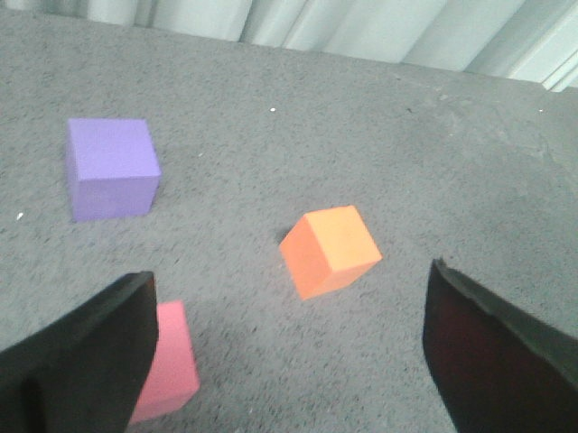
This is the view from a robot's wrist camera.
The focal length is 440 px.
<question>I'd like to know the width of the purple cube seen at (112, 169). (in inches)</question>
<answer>Roughly 3 inches.</answer>
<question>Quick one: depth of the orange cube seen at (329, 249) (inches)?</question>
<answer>Roughly 15 inches.</answer>
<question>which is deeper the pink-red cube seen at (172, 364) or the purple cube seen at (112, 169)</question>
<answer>The purple cube.</answer>
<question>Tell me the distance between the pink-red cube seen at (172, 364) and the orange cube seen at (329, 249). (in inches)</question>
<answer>Roughly 6 inches.</answer>
